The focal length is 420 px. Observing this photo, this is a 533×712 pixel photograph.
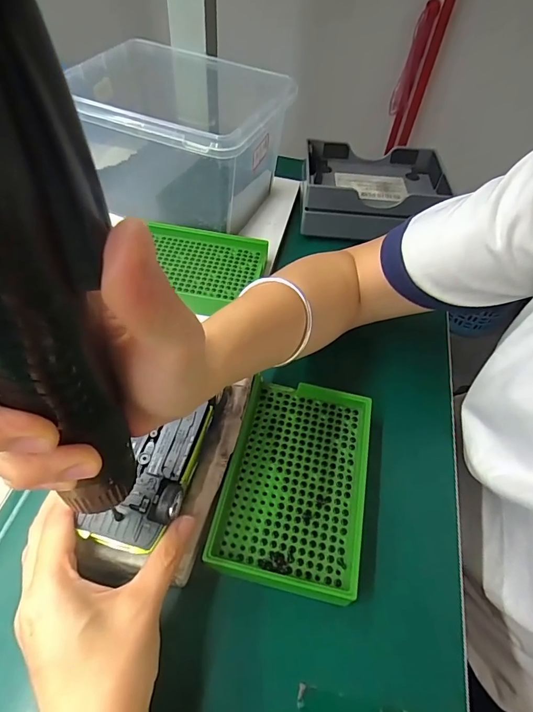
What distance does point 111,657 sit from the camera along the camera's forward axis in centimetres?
18.3

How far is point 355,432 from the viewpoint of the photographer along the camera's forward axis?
309mm

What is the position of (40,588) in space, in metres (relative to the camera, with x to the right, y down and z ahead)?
(-0.105, 0.108, 0.194)

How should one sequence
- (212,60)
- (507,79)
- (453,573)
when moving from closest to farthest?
(453,573) < (212,60) < (507,79)

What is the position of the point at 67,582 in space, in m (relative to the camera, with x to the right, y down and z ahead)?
(-0.094, 0.107, 0.198)

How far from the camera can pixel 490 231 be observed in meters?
0.241

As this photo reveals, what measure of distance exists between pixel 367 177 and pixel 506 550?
38.9 cm

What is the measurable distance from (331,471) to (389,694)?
0.406 feet

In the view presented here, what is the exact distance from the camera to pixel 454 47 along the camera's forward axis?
0.822 metres

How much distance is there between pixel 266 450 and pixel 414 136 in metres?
0.931

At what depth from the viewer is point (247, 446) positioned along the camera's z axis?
29.7 centimetres

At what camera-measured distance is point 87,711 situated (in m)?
0.171

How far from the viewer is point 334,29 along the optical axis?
680 mm

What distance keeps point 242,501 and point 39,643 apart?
12.7cm

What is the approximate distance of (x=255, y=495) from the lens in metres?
0.276

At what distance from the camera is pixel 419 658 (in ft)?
0.805

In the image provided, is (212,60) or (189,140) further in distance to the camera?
(212,60)

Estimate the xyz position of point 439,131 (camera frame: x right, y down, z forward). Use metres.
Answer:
(0.412, -0.536, 0.998)

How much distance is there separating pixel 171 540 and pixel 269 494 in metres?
0.075

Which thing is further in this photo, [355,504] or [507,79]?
[507,79]

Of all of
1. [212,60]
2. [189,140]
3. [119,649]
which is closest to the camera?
[119,649]

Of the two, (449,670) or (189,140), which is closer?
(449,670)

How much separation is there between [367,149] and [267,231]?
741 mm
